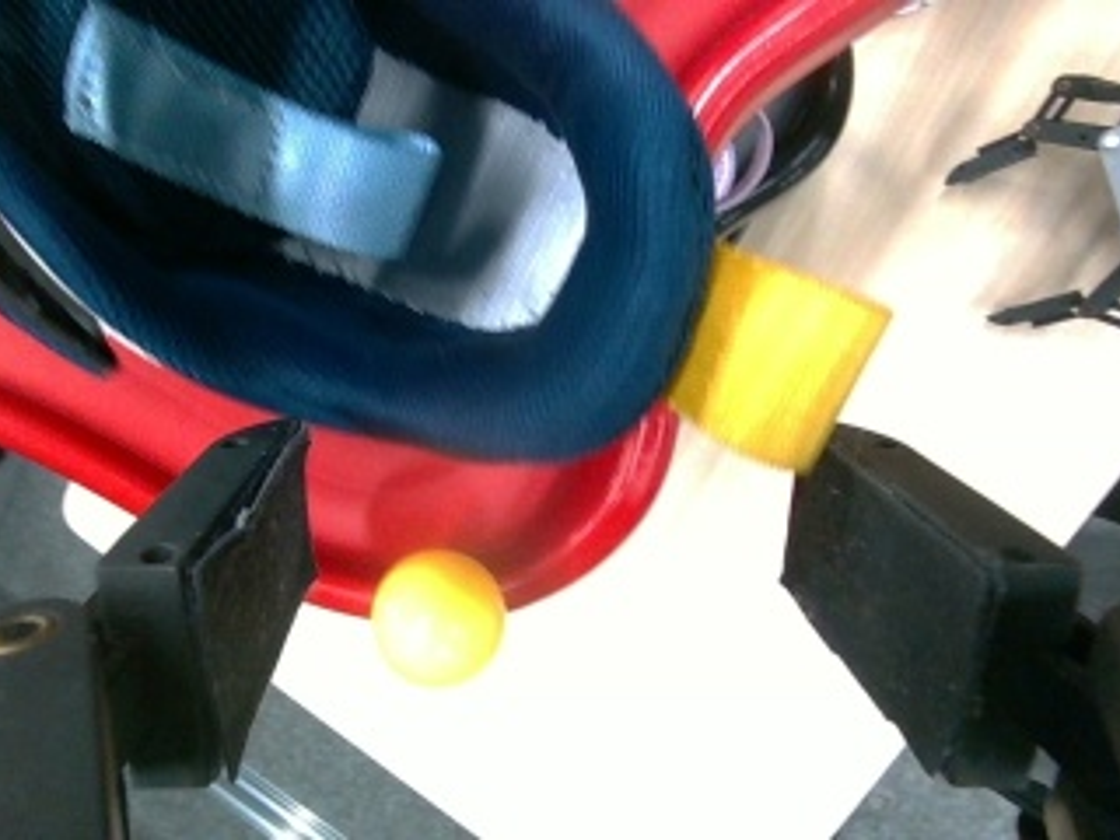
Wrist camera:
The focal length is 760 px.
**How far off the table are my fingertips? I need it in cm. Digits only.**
39.0

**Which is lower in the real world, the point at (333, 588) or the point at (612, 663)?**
point at (612, 663)

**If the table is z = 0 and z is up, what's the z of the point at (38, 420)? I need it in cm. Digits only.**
35.8

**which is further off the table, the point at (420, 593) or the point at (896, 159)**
point at (420, 593)

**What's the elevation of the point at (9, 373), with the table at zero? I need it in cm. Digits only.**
36.2

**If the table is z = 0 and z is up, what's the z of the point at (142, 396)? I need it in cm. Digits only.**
34.7

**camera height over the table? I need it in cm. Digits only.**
50.1

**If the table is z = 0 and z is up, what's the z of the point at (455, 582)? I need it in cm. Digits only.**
34.1

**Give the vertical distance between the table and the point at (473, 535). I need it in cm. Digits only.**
31.6

